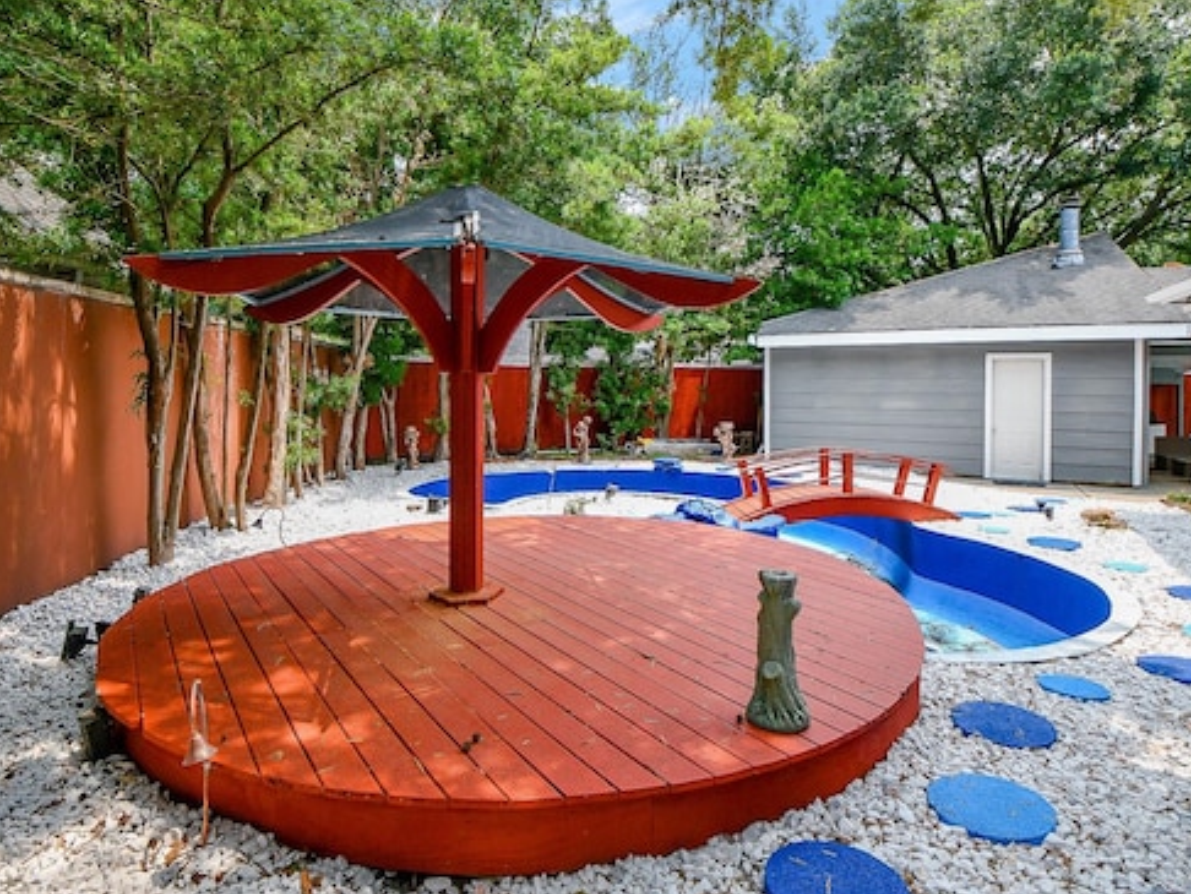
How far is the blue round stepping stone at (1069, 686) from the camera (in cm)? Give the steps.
Edges: (1036, 678), (1111, 696)
True size: about 39.6 cm
Apparent size = sqrt((1111 - 1036)^2 + (696 - 678)^2) = 77 px
Focal length: about 730 px
Distance = focal length * true size / apparent size = 730 * 39.6 / 77 = 375.4 cm
